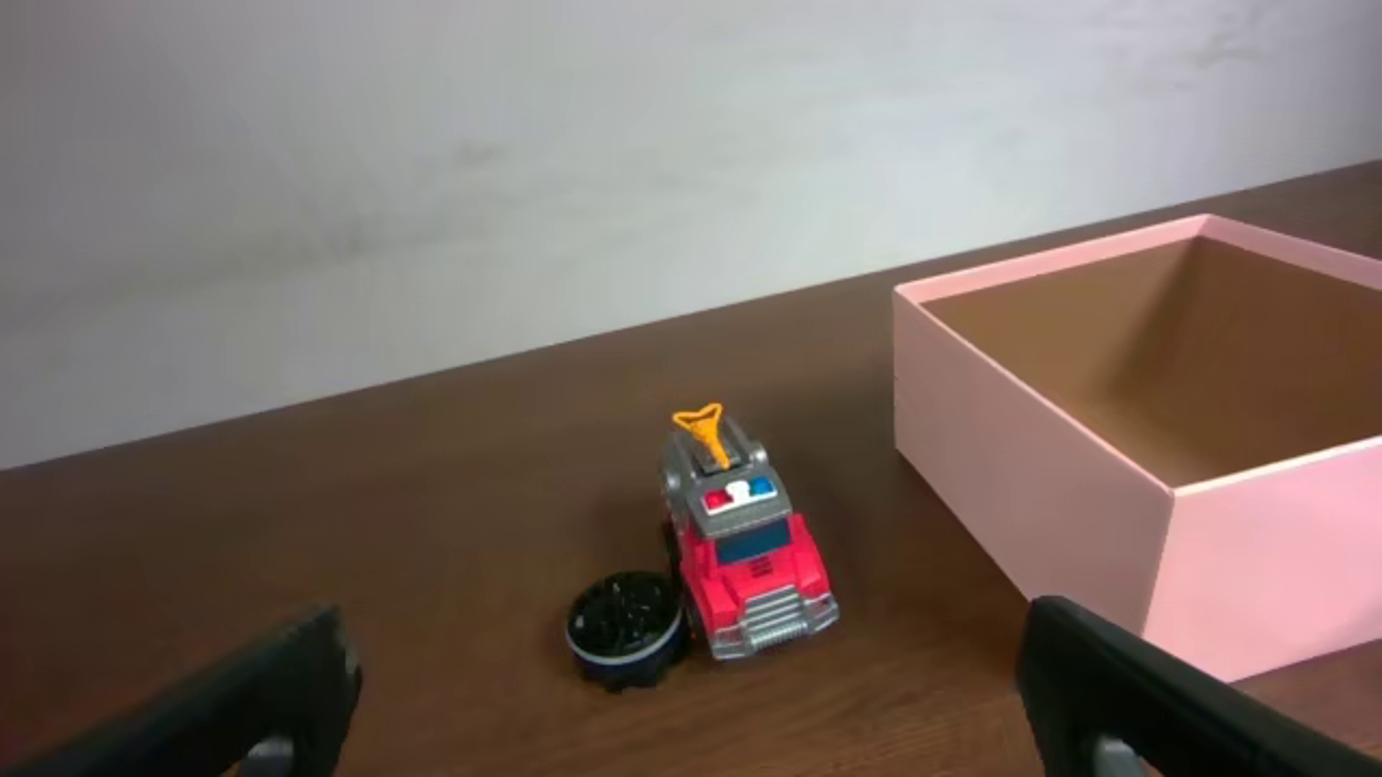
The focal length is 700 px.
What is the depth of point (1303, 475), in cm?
20.6
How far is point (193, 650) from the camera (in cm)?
35.7
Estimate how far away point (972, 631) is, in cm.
29.6
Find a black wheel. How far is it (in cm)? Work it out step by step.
Pixel: (627, 622)
Edges: (566, 631), (685, 631)
Apparent size = 685 - 566 = 119 px
Actual size ≈ 5.3 cm
Depth = focal length * actual size / apparent size = 700 * 5.3 / 119 = 31.2 cm
